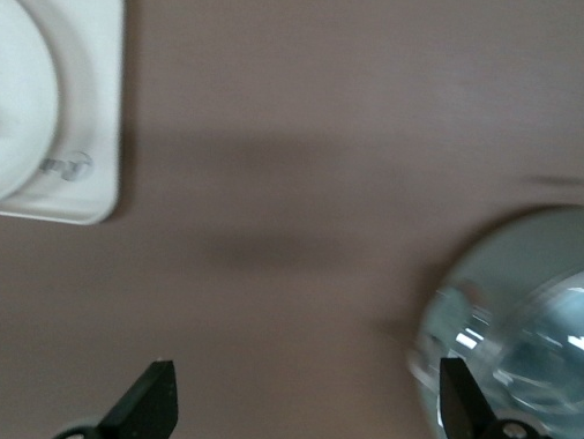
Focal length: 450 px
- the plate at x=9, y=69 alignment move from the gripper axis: 10.6 inches left and 5.9 inches up
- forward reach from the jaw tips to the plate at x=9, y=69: 9.3 inches
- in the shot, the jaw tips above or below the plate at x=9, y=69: below
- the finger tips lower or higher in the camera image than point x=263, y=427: higher
